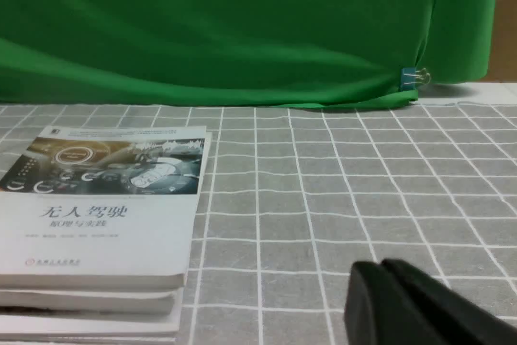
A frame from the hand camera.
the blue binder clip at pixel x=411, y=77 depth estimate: 24 in.
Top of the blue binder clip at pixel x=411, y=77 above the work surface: 2 in.
